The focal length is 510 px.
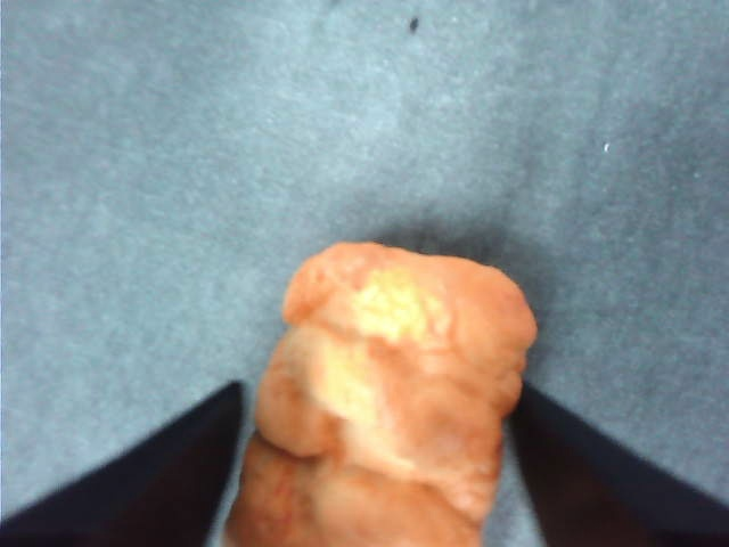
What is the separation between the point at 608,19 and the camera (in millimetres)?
142

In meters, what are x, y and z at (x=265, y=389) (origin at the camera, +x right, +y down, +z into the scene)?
(-0.022, 0.024, 0.107)

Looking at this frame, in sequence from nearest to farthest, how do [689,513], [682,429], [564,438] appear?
1. [689,513]
2. [564,438]
3. [682,429]

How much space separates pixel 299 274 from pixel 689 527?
0.084 metres

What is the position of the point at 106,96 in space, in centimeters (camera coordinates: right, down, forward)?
(-8.1, -5.3, 15.6)

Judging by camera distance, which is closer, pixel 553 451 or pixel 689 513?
pixel 689 513

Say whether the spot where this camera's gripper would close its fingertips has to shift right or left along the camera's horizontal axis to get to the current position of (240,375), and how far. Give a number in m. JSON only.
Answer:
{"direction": "left", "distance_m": 0.038}

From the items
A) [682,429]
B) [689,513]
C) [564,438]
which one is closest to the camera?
[689,513]

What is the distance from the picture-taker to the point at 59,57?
0.521ft

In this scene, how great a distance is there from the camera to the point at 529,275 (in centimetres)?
13.9

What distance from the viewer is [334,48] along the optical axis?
15.0 centimetres

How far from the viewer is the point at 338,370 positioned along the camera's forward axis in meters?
0.100

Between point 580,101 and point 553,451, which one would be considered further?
point 580,101

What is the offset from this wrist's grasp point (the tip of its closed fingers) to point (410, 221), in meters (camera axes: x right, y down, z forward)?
(0.009, -0.044, 0.020)

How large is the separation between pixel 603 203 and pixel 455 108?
0.048 m

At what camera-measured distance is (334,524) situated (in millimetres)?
90

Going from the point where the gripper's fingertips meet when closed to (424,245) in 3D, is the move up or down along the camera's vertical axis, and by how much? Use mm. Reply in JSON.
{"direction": "up", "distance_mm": 37}

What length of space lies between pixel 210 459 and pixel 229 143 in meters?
0.090

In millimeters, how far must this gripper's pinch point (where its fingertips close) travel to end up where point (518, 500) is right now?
49

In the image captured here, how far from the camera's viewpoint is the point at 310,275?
11.3 centimetres

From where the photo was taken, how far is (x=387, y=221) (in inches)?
5.66

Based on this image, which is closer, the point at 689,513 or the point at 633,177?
the point at 689,513

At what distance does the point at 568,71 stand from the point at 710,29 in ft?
0.129

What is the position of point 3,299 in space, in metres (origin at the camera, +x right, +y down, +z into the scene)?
(-0.111, 0.008, 0.154)

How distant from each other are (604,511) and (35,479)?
0.498ft

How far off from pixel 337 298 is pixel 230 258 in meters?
0.053

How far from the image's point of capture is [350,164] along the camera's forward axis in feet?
0.480
